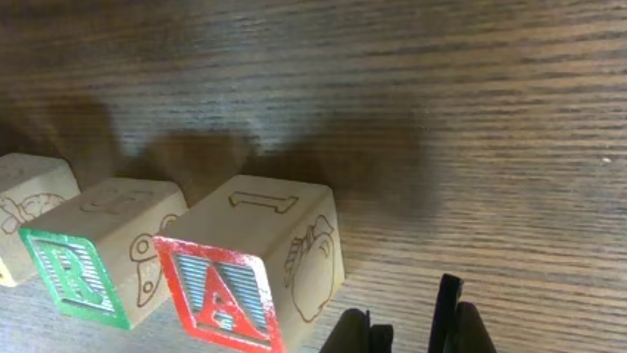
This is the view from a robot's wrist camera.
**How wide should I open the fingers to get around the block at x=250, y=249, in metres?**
0.046 metres

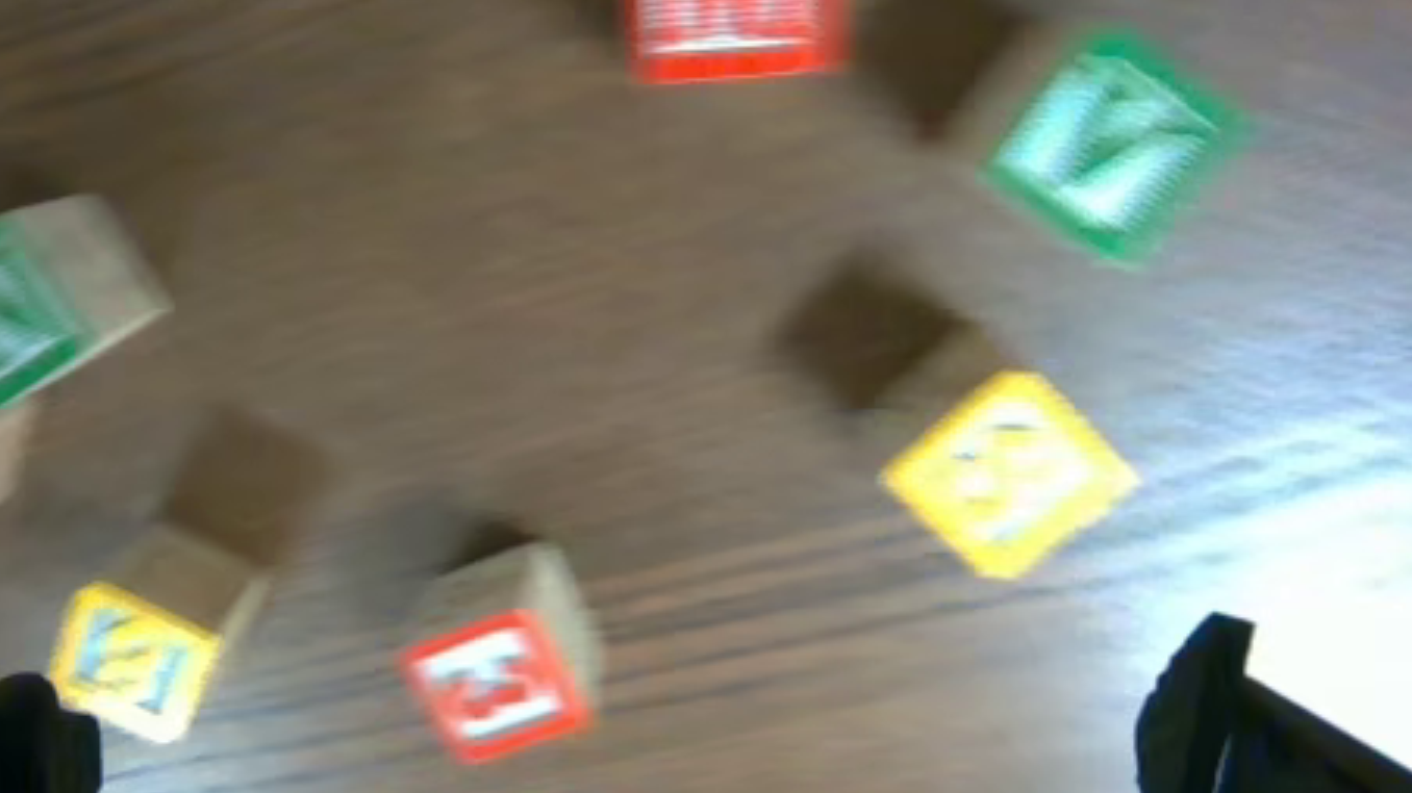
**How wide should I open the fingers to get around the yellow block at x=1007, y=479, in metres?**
0.033 metres

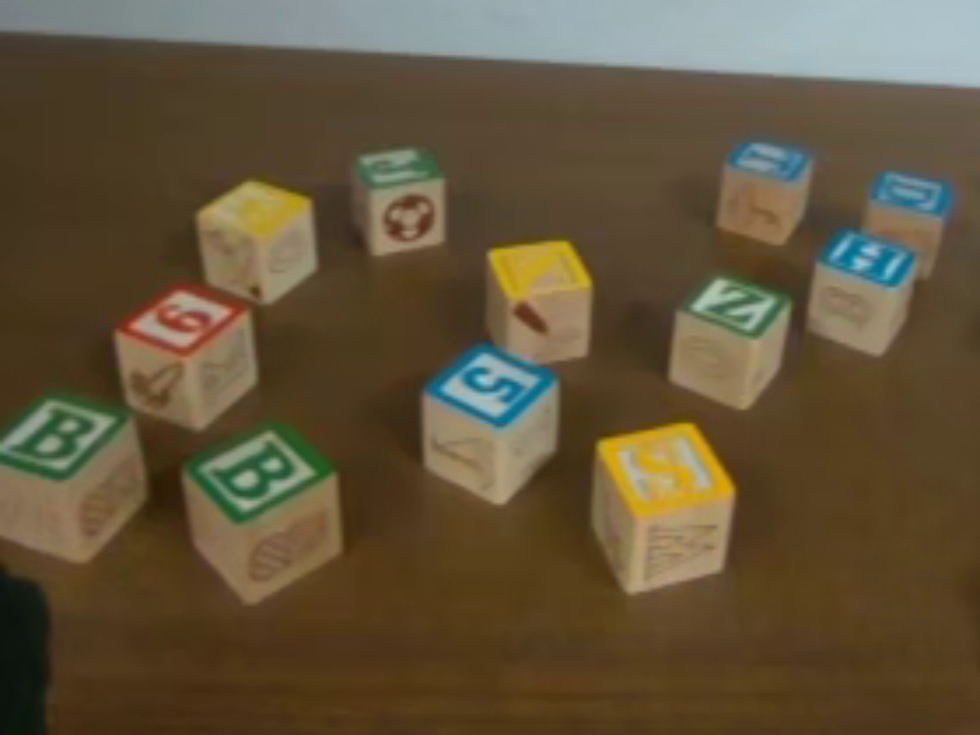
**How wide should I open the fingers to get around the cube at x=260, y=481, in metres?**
0.042 metres

